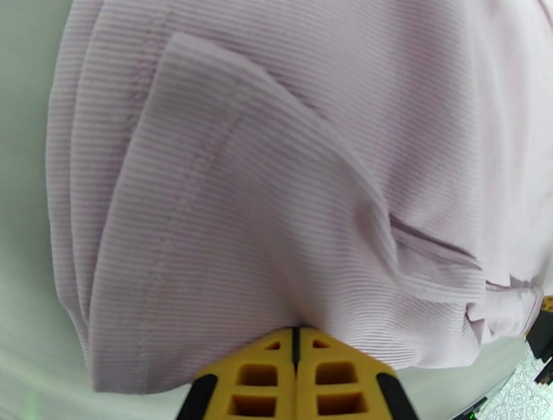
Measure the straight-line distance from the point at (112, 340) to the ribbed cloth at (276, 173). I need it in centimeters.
Somewhere around 6.4cm.
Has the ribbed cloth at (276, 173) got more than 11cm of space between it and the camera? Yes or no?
No.
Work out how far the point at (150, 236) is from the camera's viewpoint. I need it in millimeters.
Close to 62mm.
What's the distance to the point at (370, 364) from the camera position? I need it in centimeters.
Close to 6.5cm.
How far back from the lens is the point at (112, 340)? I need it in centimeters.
It's 6.0cm away.
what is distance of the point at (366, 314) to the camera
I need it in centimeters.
Approximately 9.2cm.
